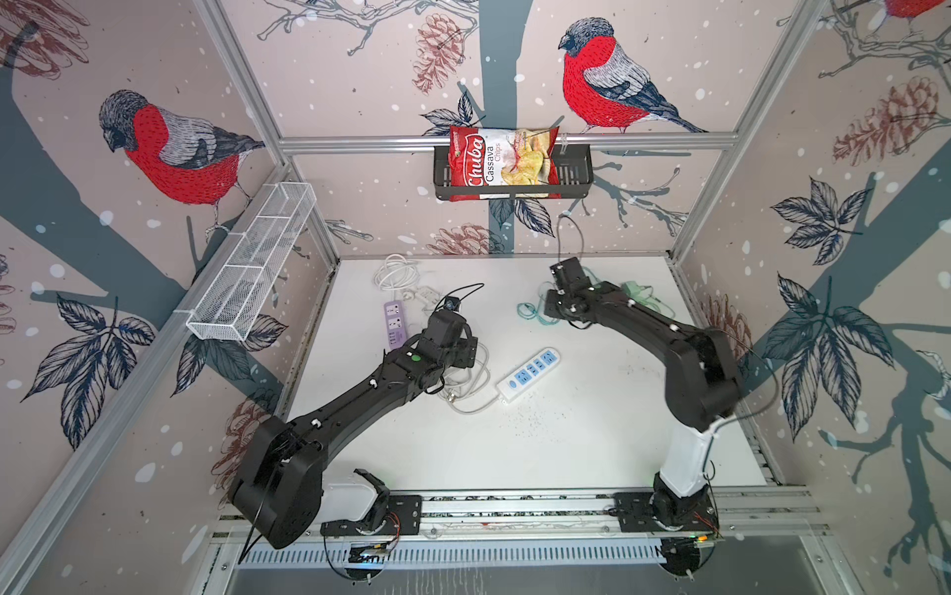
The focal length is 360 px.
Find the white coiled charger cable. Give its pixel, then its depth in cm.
(402, 273), 119.5 cm
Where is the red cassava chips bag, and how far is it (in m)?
(478, 155), 0.909 m
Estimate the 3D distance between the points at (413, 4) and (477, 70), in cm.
18.5
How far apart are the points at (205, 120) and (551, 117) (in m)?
0.79
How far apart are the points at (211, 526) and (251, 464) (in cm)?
48.9
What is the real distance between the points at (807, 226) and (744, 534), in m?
0.64
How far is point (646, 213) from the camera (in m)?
1.18
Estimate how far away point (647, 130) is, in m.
0.97
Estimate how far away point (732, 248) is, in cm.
99.8
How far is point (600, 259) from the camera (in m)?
1.27
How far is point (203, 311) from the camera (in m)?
0.67
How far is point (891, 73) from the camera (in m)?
0.60
